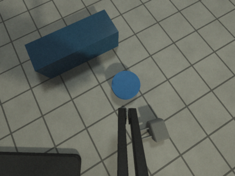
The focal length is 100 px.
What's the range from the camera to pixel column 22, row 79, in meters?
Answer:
0.198
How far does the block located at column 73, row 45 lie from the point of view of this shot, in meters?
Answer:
0.168
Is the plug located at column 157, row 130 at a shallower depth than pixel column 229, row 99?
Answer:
Yes
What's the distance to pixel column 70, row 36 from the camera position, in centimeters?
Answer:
17.1
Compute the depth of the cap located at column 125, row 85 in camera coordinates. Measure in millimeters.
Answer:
176
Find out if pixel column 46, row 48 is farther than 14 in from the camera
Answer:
No
